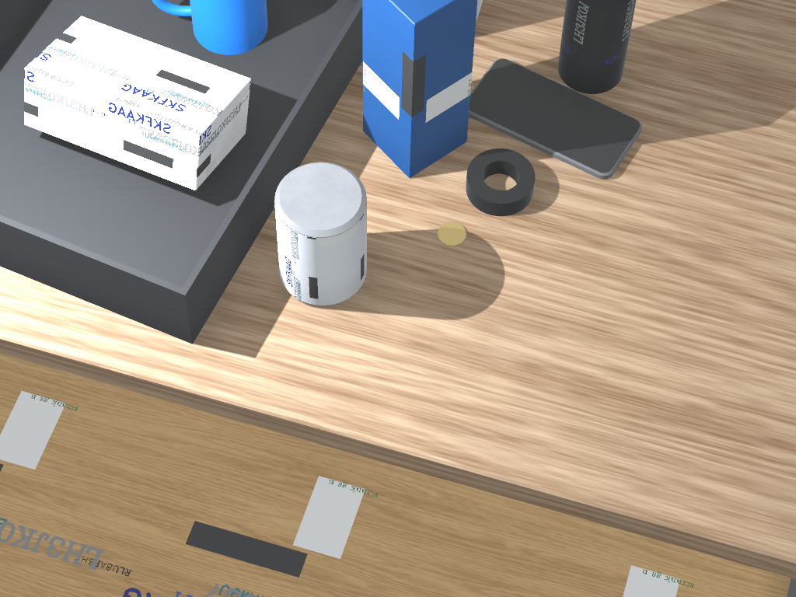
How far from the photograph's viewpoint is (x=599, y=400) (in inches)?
60.48

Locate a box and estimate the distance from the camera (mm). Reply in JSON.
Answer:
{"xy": [136, 102], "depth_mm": 1587}

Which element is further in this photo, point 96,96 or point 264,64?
point 264,64

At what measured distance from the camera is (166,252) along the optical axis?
1.60 metres

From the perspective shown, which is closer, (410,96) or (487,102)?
(410,96)

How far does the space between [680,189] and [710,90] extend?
0.12m

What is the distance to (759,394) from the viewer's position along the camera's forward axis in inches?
60.69

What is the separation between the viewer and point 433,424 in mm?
1522

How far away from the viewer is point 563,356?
1.56 metres

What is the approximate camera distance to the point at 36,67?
5.264ft

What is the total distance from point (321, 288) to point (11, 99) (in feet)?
1.18

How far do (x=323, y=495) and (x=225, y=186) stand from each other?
2.266ft

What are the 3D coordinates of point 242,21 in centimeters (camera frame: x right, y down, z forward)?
(-14.0, -24.9, 168.8)

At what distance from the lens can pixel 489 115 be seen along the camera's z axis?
66.24 inches

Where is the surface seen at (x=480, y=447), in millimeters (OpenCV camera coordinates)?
(66, 120, 1512)

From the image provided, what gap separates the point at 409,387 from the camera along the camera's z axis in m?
1.54

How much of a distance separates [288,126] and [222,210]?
0.327 feet

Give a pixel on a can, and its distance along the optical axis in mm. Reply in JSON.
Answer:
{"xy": [322, 233], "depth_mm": 1490}
